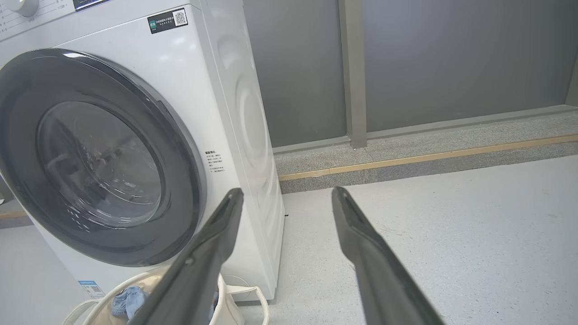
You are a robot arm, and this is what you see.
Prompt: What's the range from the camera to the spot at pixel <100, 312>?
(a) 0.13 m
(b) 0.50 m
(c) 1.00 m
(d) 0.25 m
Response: b

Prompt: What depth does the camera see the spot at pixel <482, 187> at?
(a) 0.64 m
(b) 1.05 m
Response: b

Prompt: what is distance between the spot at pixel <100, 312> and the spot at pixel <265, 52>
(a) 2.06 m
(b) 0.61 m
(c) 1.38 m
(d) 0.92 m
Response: c

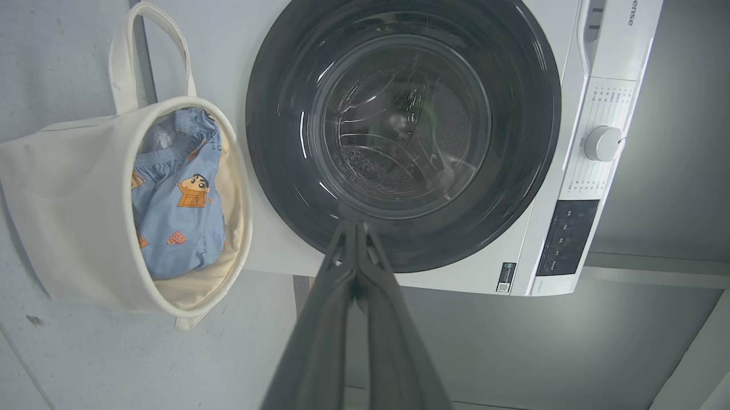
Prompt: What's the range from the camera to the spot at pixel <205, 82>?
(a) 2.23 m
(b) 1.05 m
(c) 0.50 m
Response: c

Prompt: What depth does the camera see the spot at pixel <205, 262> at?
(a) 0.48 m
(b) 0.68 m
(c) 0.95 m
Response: a

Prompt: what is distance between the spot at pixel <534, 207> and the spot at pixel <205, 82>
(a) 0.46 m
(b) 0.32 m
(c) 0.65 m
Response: c

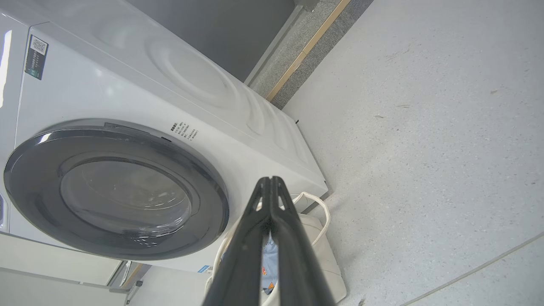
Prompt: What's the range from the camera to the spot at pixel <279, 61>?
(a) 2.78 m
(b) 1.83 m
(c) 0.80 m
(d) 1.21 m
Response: d

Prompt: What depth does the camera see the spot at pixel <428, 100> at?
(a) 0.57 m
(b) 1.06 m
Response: a

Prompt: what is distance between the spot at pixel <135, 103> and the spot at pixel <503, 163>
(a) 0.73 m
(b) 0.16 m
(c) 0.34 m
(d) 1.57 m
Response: a

